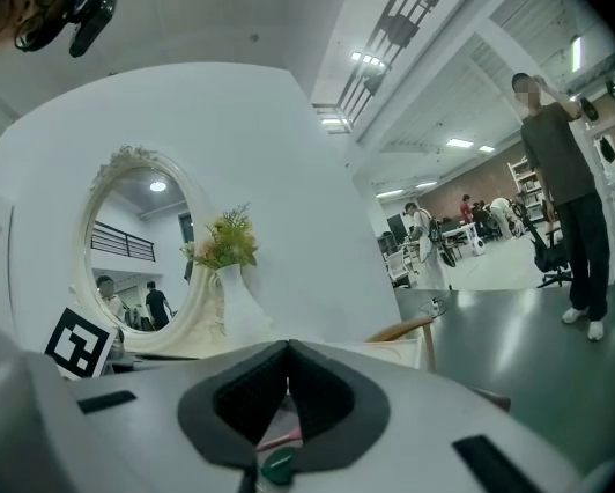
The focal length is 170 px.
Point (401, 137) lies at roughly 2.7 m from the camera.
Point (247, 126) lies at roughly 0.6 m from the camera.
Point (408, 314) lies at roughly 2.2 m from the camera.
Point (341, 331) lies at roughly 0.5 m from the camera.
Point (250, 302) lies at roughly 0.4 m from the camera.
